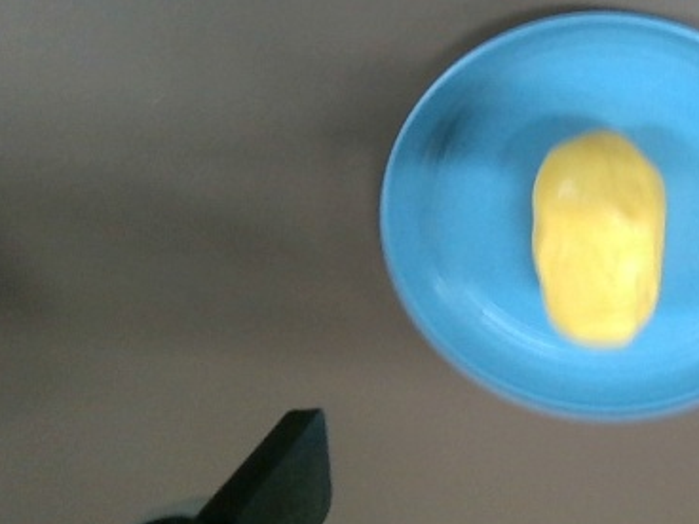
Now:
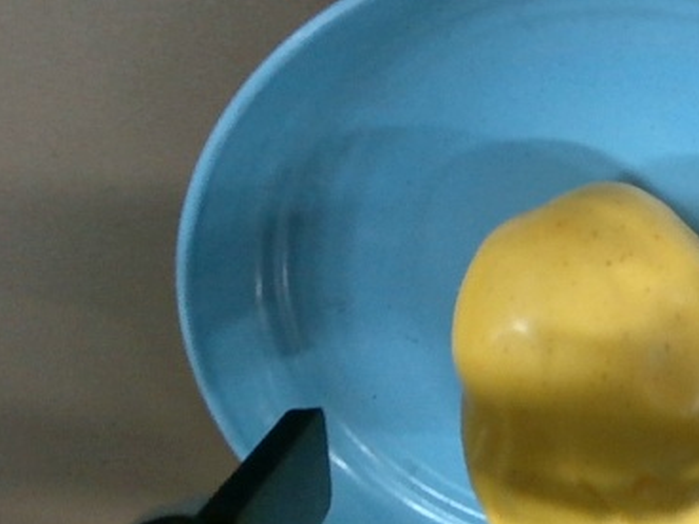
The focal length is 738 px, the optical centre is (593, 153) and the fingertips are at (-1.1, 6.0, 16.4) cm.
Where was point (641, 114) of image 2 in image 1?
[622, 102]
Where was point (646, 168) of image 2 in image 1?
[623, 129]
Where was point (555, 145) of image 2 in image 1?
[579, 118]
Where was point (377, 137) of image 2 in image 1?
[490, 109]
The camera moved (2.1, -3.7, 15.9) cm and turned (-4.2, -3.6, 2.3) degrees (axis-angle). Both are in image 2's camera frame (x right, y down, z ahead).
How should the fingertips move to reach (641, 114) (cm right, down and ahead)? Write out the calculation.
Same point in image 1: (622, 102)
Lens distortion: small
Corrected for the turn = (622, 102) rotated by (4.2, 3.6, -2.3) degrees = (666, 45)
Shift in y = 45 − 114 = -69 px
Pixels from centre = 45 − 153 = -108 px
Depth = (focal length × move down − pixels from centre × move ahead) / shift = (738 × (-3.7) − (-108) × 15.9) / (-69) = (-2730.6 − (-1717.2)) / (-69) = -1013.4 / (-69) = 14.7 cm
Right of the camera = (x − centre x) × depth / focal length = (641 − 593) × 14.7 / 738 = 1.0 cm
Down from the camera = (y − centre y) × depth / focal length = (114 − 153) × 14.7 / 738 = -0.8 cm
From the fingertips = (right, down, depth) − fingertips = (1.0, -0.8, 14.7) − (-1.1, 6.0, 16.4) = (2.1, -6.8, -1.7) cm
Between the fingers? no
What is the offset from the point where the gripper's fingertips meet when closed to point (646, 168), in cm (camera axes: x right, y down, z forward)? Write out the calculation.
Same point in image 1: (623, 129)
Lens distortion: small
Corrected for the turn = (623, 129) rotated by (4.2, 3.6, -2.3) degrees = (668, 72)
Shift in y = 72 − 168 = -96 px
Pixels from centre = 72 − 153 = -81 px
Depth = (focal length × move down − pixels from centre × move ahead) / shift = (738 × (-3.7) − (-81) × 15.9) / (-96) = (-2730.6 − (-1287.9)) / (-96) = -1442.7 / (-96) = 15.0 cm
Right of the camera = (x − centre x) × depth / focal length = (646 − 593) × 15.0 / 738 = 1.1 cm
Down from the camera = (y − centre y) × depth / focal length = (168 − 153) × 15.0 / 738 = 0.3 cm
From the fingertips = (right, down, depth) − fingertips = (1.1, 0.3, 15.0) − (-1.1, 6.0, 16.4) = (2.2, -5.7, -1.4) cm
Between the fingers? no
